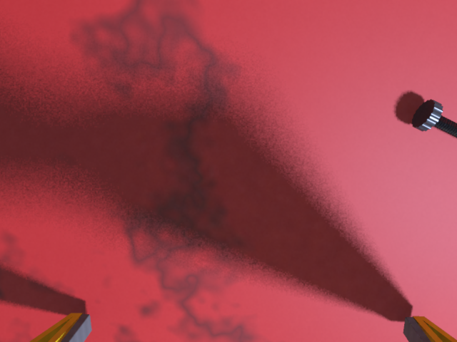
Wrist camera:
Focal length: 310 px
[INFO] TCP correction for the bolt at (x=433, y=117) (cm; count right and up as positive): 4.1, 5.8
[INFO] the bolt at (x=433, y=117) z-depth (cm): 6.9
